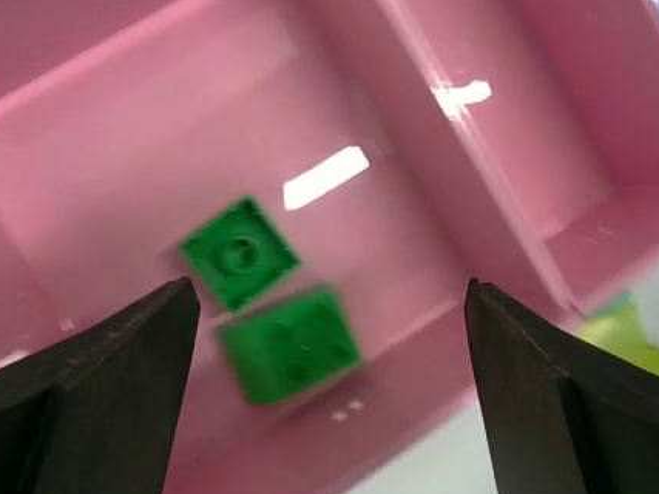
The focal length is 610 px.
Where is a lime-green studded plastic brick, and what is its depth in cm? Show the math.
Pixel: (286, 349)
Edges: (237, 370), (345, 324)
Size in the image = √((345 − 237)² + (370 − 324)²) = 117 px
Physical size ≈ 4.3 cm
Depth = focal length × physical size / size in the image = 610 × 4.3 / 117 = 22.4 cm
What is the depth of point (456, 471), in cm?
25.0
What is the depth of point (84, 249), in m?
0.224
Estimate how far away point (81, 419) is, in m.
0.088
